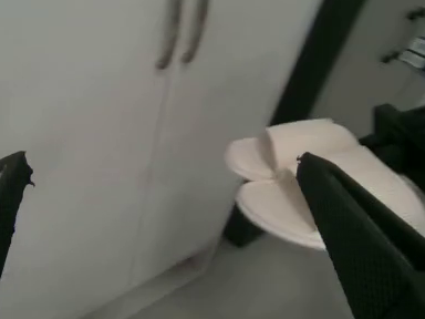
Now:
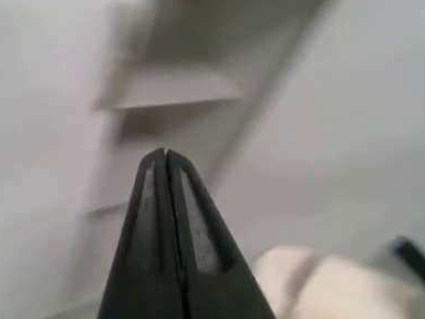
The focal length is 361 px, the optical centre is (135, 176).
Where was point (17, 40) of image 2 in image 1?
out of view
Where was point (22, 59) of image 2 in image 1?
out of view
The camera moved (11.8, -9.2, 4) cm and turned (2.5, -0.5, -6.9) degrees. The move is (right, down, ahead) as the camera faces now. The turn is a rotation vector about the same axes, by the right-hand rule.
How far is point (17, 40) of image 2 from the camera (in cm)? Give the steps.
Match in image 1: out of view, so can't triangulate
Estimated depth ≈ 28.3 cm
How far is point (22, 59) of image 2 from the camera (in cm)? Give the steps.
Match in image 1: out of view, so can't triangulate
Estimated depth ≈ 29.4 cm
